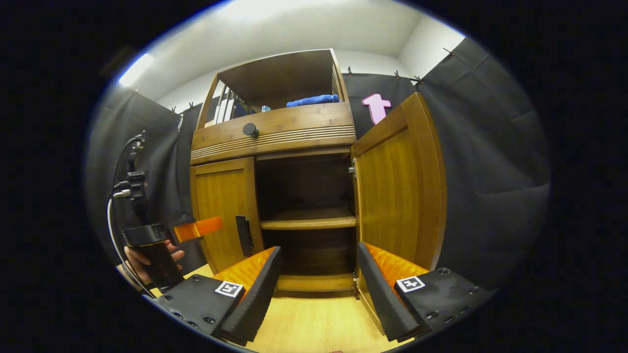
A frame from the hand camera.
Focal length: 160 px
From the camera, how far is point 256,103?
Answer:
Approx. 794 mm.
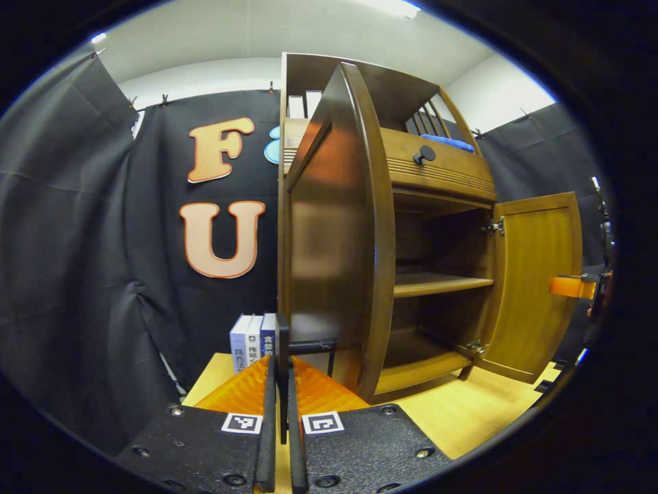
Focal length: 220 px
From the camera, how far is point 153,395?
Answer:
Approx. 465 mm.
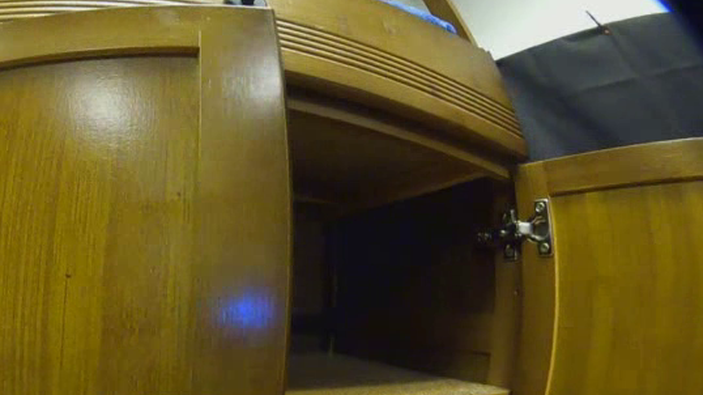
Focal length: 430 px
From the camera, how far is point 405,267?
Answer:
Approx. 496 mm.
